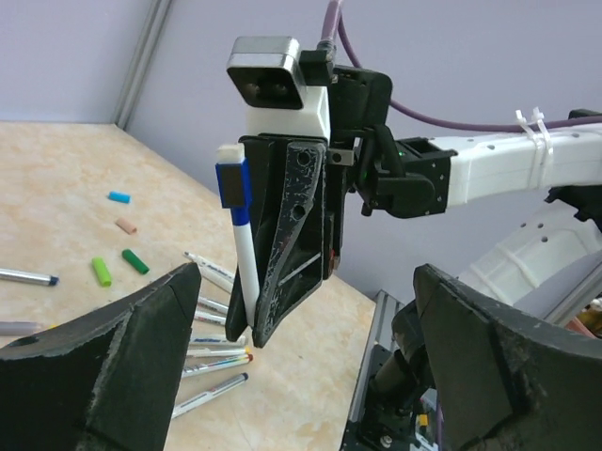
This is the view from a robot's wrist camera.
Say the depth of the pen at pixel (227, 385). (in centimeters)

38.8cm

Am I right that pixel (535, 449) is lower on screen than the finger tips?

yes

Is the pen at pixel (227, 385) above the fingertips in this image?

no

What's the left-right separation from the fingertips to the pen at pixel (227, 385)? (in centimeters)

left: 8.5cm

